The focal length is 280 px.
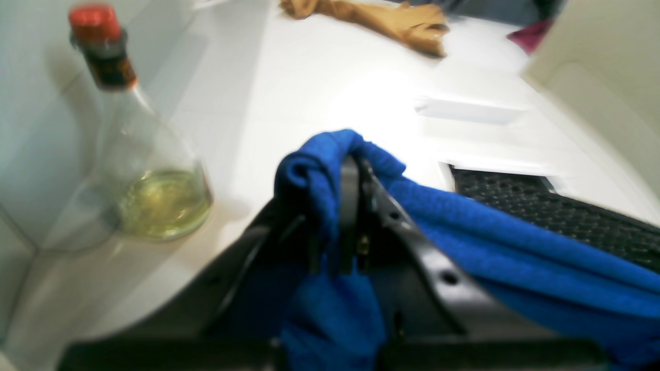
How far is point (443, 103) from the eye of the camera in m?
0.563

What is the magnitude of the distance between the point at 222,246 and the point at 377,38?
0.739 meters

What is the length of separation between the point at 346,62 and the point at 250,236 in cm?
67.9

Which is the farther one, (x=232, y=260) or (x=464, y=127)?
(x=464, y=127)

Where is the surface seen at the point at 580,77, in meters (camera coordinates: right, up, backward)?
(0.566, 0.257, -0.638)

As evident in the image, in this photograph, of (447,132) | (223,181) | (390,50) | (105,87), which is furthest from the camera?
(390,50)

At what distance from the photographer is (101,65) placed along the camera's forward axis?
0.725 ft

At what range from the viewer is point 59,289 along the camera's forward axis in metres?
0.269

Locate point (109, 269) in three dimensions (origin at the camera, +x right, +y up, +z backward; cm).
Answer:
(-23.4, -8.4, -28.7)

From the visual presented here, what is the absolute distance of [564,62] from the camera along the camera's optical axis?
67.1 cm

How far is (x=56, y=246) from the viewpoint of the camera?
29.5 centimetres

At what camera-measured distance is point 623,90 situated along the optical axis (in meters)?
0.562

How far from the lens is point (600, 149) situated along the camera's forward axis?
587 millimetres

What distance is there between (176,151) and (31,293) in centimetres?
19.1

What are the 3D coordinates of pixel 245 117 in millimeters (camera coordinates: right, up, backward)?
(-156, 124, -485)

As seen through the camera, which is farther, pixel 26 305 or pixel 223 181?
pixel 223 181

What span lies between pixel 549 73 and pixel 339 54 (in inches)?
21.16

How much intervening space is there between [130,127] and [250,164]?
0.534 feet

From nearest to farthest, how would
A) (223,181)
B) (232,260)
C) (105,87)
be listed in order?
(232,260)
(105,87)
(223,181)

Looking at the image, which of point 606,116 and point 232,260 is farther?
point 606,116

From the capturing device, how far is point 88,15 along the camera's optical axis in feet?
0.664

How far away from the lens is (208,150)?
1.373ft

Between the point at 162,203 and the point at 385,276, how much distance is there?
0.310 m
